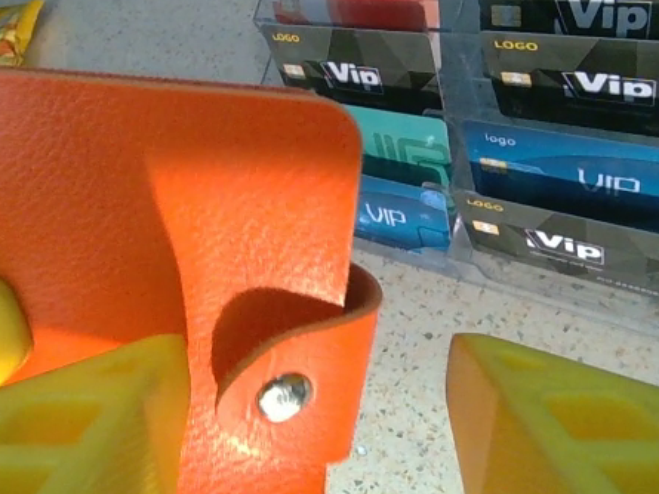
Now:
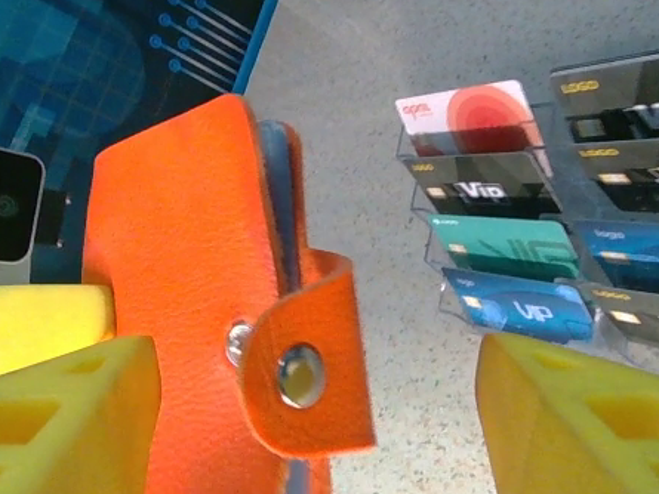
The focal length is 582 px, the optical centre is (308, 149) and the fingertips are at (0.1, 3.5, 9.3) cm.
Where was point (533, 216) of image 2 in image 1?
[414, 111]
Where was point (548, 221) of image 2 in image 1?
[432, 118]
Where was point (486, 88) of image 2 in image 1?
out of view
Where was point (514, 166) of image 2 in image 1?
[405, 49]
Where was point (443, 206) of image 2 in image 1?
[298, 88]
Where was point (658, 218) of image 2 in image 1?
[551, 127]
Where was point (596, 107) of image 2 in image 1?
out of view
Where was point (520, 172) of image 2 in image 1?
[410, 57]
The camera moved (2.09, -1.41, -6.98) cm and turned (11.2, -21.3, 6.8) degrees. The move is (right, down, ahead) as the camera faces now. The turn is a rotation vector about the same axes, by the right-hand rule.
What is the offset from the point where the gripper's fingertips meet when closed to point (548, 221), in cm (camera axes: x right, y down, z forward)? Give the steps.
Same point in image 1: (432, 118)
Lens distortion: small
With the camera's turn undone = (432, 118) rotated by (-11.2, 21.3, -6.8) degrees = (694, 206)
Disparity in x = 694 − 548 = 146 px
Pixels from centre = 694 − 308 = 386 px
Depth = (focal length × move right − pixels from centre × move ahead) / disparity = (582 × 2.09 − 386 × (-6.98)) / 146 = (1216.38 − (-2694.28)) / 146 = 3910.66 / 146 = 26.8 cm
Right of the camera = (x − centre x) × depth / focal length = (548 − 308) × 26.8 / 582 = 11.1 cm
Down from the camera = (y − centre y) × depth / focal length = (221 − 149) × 26.8 / 582 = 3.3 cm
From the fingertips = (right, down, depth) − fingertips = (11.1, 3.3, 26.8) − (0.1, 3.5, 9.3) = (11.0, -0.2, 17.5) cm
If I closed now, would that point be between the fingertips? no
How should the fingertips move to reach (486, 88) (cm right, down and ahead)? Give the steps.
Same point in image 1: out of view, so can't triangulate
Depth ≈ 28.6 cm
Right of the camera = (x − centre x) × depth / focal length = (486 − 308) × 28.6 / 582 = 8.7 cm
Down from the camera = (y − centre y) × depth / focal length = (88 − 149) × 28.6 / 582 = -3.0 cm
From the fingertips = (right, down, depth) − fingertips = (8.7, -3.0, 28.6) − (0.1, 3.5, 9.3) = (8.6, -6.5, 19.3) cm
If I closed now, would that point be between the fingertips? no
